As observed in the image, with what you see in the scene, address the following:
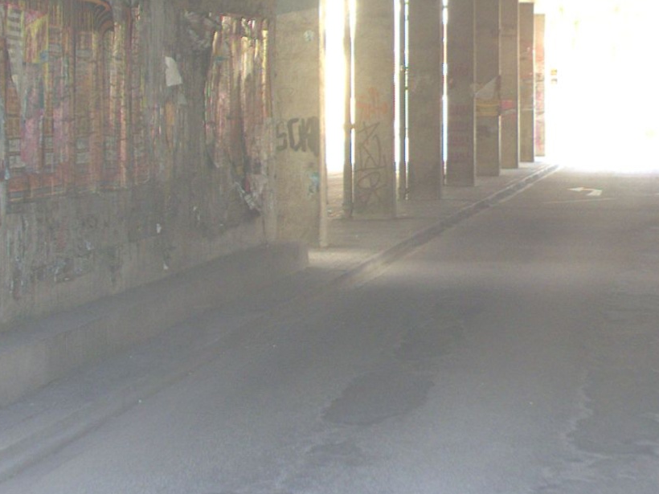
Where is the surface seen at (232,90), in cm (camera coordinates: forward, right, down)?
(2074, -73, -117)

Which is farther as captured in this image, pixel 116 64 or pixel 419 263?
pixel 419 263

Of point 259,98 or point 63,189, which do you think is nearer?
point 63,189

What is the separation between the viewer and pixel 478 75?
48760 mm

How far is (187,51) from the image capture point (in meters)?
18.9

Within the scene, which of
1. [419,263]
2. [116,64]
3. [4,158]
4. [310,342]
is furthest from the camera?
[419,263]

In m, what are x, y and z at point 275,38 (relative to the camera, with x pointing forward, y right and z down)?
(23.06, -0.45, -1.73)

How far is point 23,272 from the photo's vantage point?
14.2m

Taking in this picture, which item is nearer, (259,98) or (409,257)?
(259,98)

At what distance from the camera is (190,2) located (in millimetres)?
18933

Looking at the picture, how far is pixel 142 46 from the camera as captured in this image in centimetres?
1731

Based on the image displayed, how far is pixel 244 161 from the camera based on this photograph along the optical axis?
70.1ft

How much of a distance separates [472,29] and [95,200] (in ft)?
109

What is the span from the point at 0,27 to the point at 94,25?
229 centimetres

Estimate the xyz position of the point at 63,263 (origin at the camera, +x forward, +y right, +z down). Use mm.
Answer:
(15082, -1442, 92)

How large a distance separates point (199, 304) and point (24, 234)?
389cm

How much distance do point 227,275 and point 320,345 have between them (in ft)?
5.34

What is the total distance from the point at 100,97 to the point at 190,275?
3.22 meters

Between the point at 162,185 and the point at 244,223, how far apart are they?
3.36 m

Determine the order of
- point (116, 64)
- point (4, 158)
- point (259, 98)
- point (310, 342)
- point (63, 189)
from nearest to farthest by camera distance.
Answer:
point (4, 158) < point (63, 189) < point (116, 64) < point (310, 342) < point (259, 98)

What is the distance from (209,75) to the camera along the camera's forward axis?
19.6 m

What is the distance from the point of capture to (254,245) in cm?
2188

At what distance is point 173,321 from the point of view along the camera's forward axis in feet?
56.2
